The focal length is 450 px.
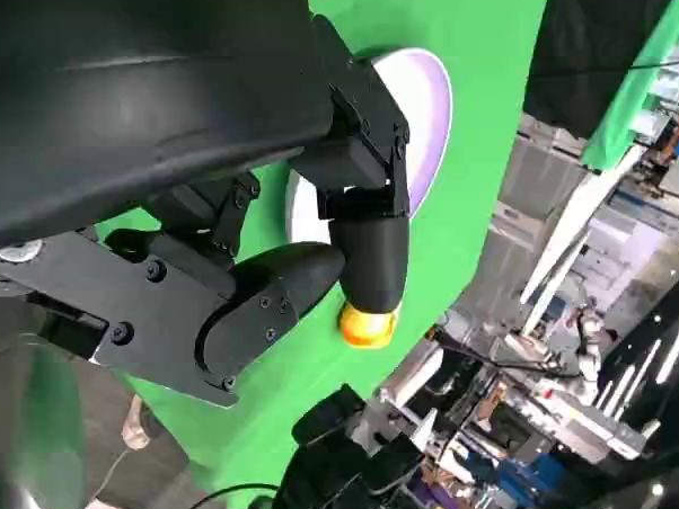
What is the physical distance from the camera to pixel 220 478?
487mm

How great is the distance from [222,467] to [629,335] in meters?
4.958

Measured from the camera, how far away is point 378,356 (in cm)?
69.4

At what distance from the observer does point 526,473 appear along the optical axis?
4.126 meters

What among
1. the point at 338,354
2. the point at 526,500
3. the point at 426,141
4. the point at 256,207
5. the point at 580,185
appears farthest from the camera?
the point at 526,500

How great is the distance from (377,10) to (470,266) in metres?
0.630

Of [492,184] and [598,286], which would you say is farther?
[598,286]

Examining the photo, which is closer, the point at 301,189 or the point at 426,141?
the point at 301,189

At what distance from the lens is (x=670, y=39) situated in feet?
2.721

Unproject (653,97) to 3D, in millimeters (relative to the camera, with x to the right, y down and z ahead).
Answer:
(692, -349, 966)

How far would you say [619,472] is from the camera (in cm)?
376.6

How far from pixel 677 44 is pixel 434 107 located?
78.6 cm

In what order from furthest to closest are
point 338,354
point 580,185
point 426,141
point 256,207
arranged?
point 580,185
point 338,354
point 426,141
point 256,207

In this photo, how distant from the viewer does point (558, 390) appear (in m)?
2.793

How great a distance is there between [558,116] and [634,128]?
0.166m

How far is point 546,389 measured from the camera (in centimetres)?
282.2

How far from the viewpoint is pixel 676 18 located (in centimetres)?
80.3

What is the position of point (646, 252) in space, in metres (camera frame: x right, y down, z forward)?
(2.927, -0.017, 4.178)

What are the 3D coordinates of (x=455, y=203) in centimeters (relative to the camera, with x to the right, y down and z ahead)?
(15.7, -7.0, 60.4)

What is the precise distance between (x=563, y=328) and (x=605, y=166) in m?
2.826

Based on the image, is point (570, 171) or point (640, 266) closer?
point (570, 171)

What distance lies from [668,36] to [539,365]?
2.311 metres

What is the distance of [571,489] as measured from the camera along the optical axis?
3.969 metres
